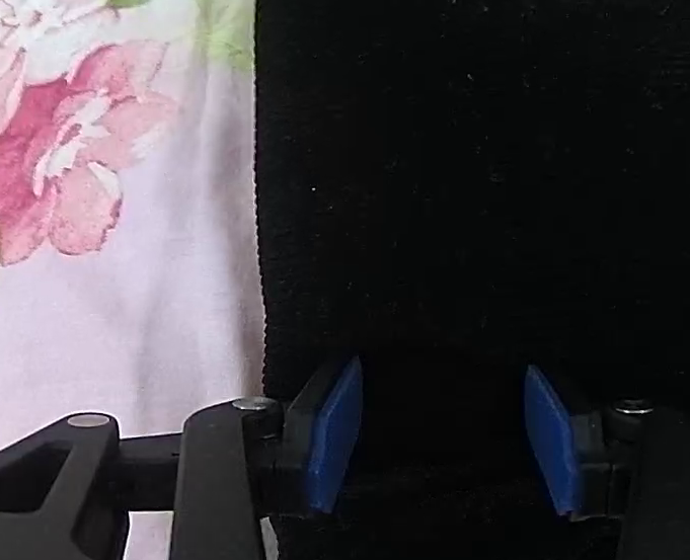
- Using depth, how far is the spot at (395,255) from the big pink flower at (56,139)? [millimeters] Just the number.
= 131
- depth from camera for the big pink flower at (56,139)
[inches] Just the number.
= 8.6
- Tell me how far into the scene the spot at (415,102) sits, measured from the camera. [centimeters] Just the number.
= 14.4
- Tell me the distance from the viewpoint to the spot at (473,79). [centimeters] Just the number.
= 14.2
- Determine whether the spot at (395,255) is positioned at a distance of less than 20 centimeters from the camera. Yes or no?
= yes
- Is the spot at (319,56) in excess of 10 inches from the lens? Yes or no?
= no
